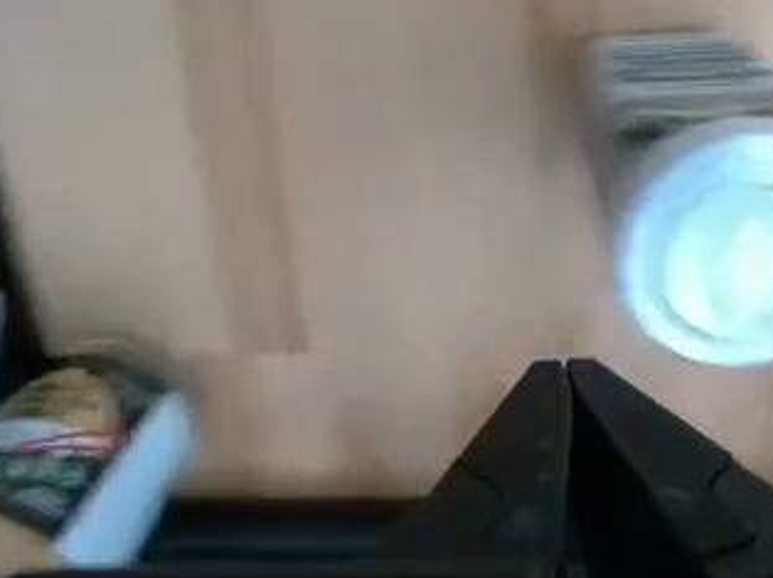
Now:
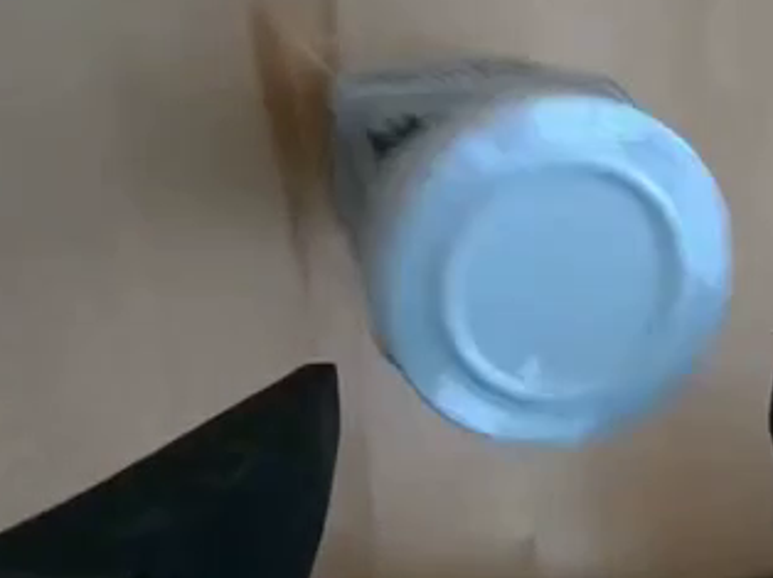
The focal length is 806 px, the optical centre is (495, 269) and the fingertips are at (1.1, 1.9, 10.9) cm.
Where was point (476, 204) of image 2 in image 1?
[687, 212]
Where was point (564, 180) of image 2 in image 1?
[754, 193]
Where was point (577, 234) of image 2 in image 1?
[761, 230]
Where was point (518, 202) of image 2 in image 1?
[718, 208]
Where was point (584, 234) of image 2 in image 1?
[766, 231]
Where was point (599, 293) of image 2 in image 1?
out of view
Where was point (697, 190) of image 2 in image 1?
out of view
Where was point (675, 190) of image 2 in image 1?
out of view
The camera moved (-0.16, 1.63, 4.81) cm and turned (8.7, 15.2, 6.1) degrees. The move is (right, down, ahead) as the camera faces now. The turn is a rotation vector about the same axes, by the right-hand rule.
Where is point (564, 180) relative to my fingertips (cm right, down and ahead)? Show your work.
In image 1: (754, 193)
Lens distortion: small
With the camera's turn undone = (754, 193) rotated by (-8.7, -15.2, -6.1) degrees = (529, 302)
Parallax in y = 302 - 180 = 122 px
Pixels from centre = 302 - 269 = 33 px
Depth = (focal length * move down - pixels from centre * move ahead) / parallax = (806 * 1.63 - 33 * 4.81) / 122 = (1313.78 - 158.73) / 122 = 1155.05 / 122 = 9.5 cm
Right of the camera = (x - centre x) * depth / focal length = (564 - 495) * 9.5 / 806 = 0.8 cm
Down from the camera = (y - centre y) * depth / focal length = (180 - 269) * 9.5 / 806 = -1.0 cm
Offset = (right, down, depth) - fingertips = (0.8, -1.0, 9.5) - (1.1, 1.9, 10.9) = (-0.3, -2.9, -1.4) cm
Would the fingertips close on that exact spot? no
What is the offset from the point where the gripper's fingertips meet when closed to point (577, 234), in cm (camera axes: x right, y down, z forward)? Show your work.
In image 1: (761, 230)
Lens distortion: small
With the camera's turn undone = (761, 230) rotated by (-8.7, -15.2, -6.1) degrees = (540, 336)
Parallax in y = 336 - 234 = 102 px
Pixels from centre = 336 - 269 = 67 px
Depth = (focal length * move down - pixels from centre * move ahead) / parallax = (806 * 1.63 - 67 * 4.81) / 102 = (1313.78 - 322.27) / 102 = 991.51 / 102 = 9.7 cm
Right of the camera = (x - centre x) * depth / focal length = (577 - 495) * 9.7 / 806 = 1.0 cm
Down from the camera = (y - centre y) * depth / focal length = (234 - 269) * 9.7 / 806 = -0.4 cm
Offset = (right, down, depth) - fingertips = (1.0, -0.4, 9.7) - (1.1, 1.9, 10.9) = (-0.1, -2.3, -1.2) cm
Would the fingertips close on that exact spot? no
